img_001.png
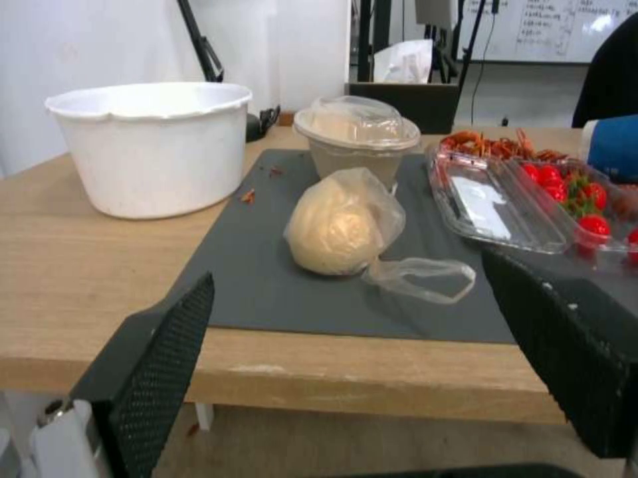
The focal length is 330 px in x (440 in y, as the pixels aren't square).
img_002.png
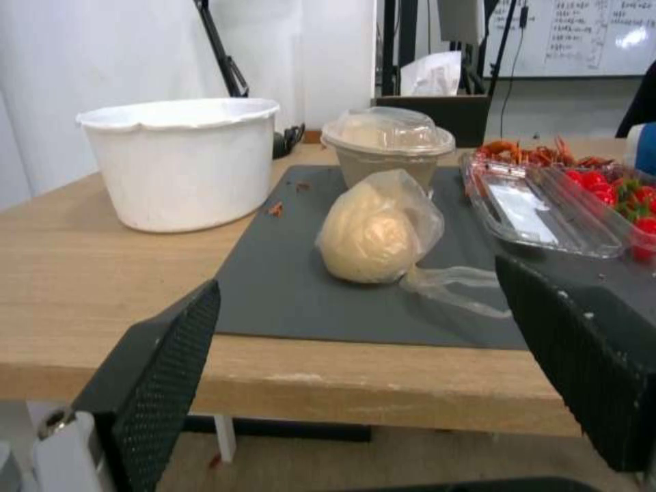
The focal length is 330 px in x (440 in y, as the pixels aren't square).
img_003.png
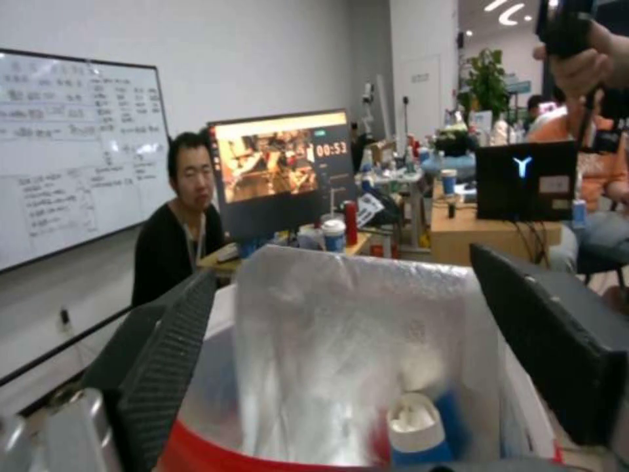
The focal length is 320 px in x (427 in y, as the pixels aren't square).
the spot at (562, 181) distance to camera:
122.7 cm
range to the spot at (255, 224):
133.4 cm
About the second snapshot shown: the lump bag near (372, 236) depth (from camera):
25.1 cm
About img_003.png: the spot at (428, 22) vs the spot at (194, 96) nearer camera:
the spot at (194, 96)
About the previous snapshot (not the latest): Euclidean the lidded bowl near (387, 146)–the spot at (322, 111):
42.8 cm
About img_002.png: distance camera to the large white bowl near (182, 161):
33.1 cm
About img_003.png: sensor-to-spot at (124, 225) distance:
237.2 cm
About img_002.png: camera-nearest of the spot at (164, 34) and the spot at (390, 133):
the spot at (390, 133)
